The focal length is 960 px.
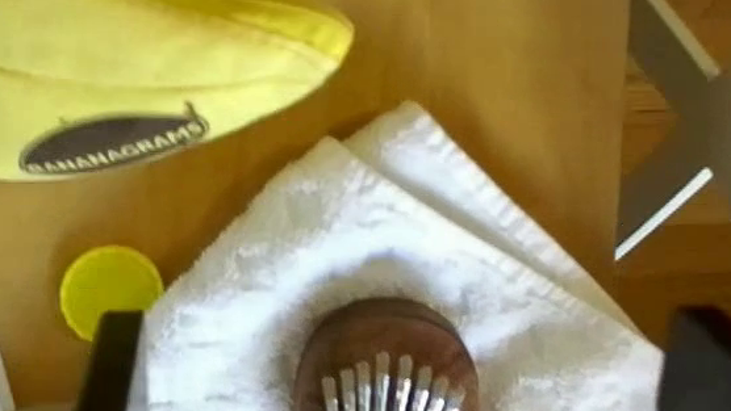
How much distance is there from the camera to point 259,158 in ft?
0.960

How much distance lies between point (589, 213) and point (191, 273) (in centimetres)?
12.6

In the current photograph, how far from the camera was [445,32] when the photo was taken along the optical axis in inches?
11.64

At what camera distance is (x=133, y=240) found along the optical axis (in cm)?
29.0

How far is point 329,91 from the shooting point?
29.3 cm

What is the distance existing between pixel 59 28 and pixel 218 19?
0.039 m

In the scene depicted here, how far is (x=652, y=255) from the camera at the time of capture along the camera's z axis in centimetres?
125.5

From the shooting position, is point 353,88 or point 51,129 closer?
point 51,129

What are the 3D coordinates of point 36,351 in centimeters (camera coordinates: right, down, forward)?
(-10.3, 4.6, 29.1)

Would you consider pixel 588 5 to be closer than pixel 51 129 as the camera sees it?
No

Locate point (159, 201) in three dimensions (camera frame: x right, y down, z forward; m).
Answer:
(-0.063, -0.001, 0.290)

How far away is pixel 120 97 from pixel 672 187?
0.254 metres

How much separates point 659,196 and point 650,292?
0.883m

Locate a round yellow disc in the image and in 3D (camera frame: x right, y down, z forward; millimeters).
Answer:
(108, 292), at (-79, 27, 287)

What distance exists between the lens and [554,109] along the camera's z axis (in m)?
0.306

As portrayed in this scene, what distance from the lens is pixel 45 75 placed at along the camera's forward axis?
0.233m

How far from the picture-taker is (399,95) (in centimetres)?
29.6

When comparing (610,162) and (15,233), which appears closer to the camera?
(15,233)
